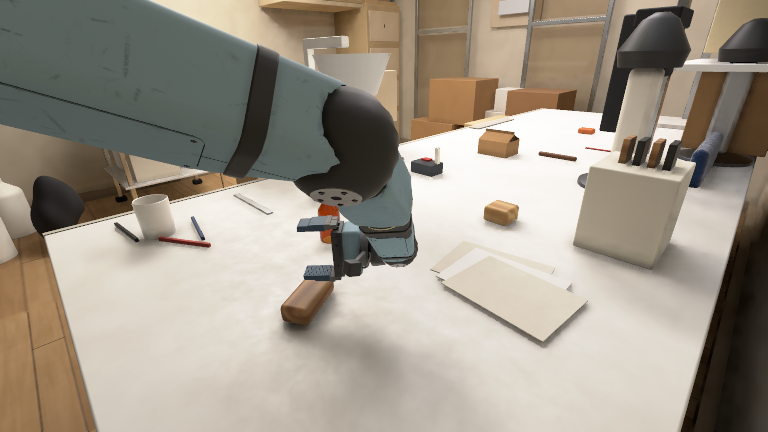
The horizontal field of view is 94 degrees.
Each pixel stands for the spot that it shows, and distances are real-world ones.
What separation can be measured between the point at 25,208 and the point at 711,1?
593.1 cm

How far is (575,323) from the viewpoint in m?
0.687

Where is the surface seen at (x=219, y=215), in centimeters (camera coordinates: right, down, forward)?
(-54.4, -0.2, 119.5)

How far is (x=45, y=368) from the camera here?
1.710 m

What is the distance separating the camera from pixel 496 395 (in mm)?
546

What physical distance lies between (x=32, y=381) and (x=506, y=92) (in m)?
4.379

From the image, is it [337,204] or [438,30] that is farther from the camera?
[438,30]

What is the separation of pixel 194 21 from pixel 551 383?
2.091 feet

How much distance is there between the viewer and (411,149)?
197.6 cm

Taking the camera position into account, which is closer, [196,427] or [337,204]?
[337,204]

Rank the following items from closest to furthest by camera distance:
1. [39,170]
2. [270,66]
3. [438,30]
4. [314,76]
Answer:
[270,66], [314,76], [39,170], [438,30]

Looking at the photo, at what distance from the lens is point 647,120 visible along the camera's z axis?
122.4 centimetres

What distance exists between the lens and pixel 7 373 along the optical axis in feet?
5.535

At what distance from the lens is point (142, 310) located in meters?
0.748

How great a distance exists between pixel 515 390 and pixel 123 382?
622 millimetres

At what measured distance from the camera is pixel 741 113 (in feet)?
5.120

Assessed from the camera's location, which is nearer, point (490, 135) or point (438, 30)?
point (490, 135)

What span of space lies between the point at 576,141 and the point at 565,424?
1928mm

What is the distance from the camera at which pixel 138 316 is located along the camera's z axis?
0.731 meters

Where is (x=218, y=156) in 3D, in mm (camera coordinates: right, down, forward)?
(-115, -41, 252)

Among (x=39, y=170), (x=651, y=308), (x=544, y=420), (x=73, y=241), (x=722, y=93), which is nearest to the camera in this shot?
(x=544, y=420)

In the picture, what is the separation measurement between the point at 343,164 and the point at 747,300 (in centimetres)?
223.4

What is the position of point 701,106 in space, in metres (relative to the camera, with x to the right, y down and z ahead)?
(1.446, -0.499, 1.645)
